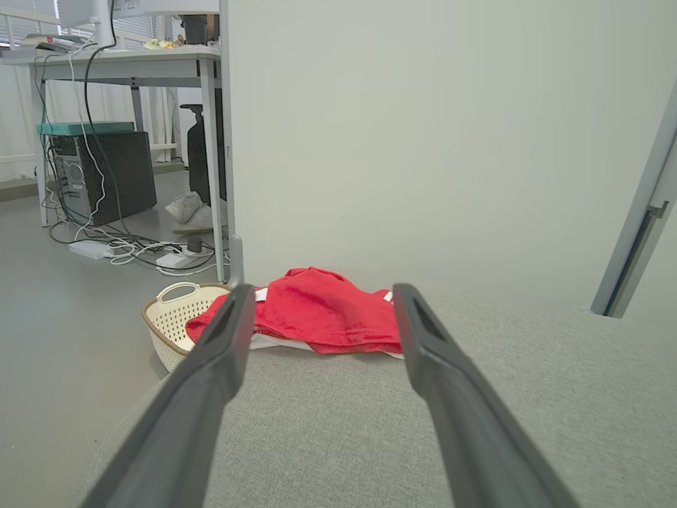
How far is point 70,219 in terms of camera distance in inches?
72.47

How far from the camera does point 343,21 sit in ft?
2.64

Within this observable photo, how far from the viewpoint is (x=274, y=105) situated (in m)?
0.93

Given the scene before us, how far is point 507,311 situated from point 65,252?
1823 millimetres

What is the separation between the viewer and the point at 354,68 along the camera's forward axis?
0.83m

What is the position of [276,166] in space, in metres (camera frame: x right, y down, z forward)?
(-0.175, -0.245, 0.987)

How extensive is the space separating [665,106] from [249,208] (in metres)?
0.99

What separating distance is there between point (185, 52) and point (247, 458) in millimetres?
1221

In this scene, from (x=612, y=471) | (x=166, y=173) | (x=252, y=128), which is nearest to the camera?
(x=612, y=471)

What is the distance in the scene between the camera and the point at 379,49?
79.6cm

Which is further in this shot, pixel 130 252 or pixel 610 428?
pixel 130 252

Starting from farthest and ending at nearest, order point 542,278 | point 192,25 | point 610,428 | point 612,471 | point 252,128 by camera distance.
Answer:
point 192,25
point 252,128
point 542,278
point 610,428
point 612,471

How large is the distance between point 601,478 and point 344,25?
0.91 meters

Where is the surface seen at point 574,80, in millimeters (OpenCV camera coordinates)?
(458, -337, 677)

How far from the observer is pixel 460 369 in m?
0.07

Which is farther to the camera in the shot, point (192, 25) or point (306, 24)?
point (192, 25)

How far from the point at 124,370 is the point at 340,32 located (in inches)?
38.94

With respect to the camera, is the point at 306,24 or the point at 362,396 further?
the point at 306,24

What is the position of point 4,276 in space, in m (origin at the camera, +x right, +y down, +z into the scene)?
(-1.326, 0.086, 1.293)

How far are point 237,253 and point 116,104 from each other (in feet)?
8.05

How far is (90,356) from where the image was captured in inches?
35.38

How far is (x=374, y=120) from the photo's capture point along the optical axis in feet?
2.78

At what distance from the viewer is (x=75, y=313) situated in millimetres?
1080
